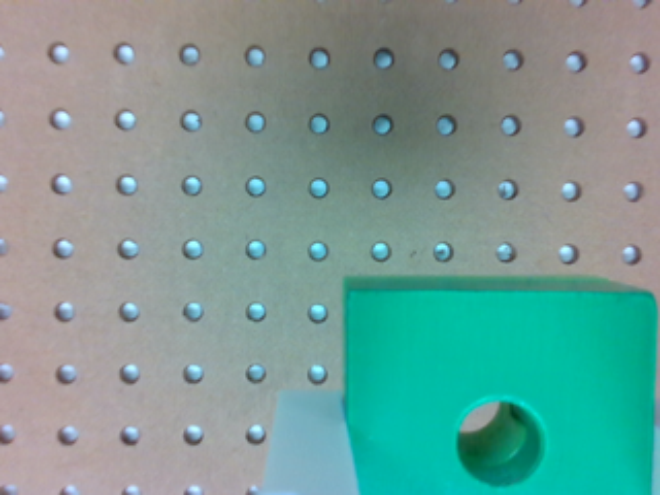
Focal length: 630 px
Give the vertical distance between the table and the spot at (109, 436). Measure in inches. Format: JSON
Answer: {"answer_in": 0.0}
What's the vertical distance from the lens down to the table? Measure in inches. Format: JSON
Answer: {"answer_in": 10.0}
